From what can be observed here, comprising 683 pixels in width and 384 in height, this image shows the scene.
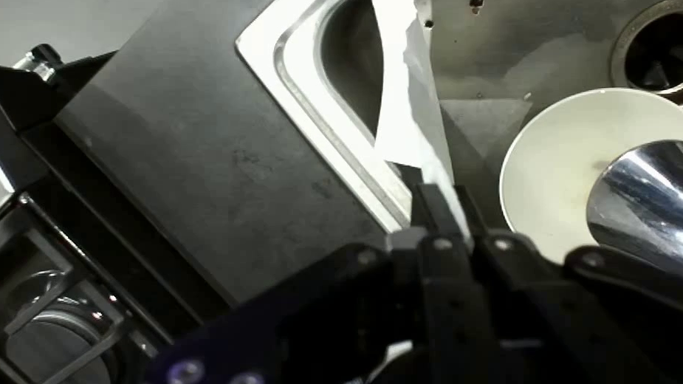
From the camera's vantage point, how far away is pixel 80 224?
1.564 feet

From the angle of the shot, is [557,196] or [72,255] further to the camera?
[557,196]

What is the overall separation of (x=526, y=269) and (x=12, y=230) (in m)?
0.450

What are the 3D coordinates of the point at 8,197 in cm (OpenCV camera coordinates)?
(-27.3, 0.4, 44.8)

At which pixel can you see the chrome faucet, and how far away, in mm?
(678,220), 234 mm

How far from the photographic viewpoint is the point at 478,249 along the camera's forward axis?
13.2 cm

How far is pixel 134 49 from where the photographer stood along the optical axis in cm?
45.0

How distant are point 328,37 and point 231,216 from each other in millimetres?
186

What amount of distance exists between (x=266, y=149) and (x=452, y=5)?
0.224 m

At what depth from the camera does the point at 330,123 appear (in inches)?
17.30

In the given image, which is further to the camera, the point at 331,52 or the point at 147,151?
the point at 147,151

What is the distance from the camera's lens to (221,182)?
1.601 feet

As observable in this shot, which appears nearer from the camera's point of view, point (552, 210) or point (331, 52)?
point (331, 52)

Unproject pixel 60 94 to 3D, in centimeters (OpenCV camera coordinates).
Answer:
(-28.0, -9.7, 54.0)

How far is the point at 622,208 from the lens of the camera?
24.3 centimetres

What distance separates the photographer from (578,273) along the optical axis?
11.9 cm

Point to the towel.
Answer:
(412, 101)

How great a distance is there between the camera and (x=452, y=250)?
0.412 ft

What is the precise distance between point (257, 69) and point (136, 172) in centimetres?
16.3
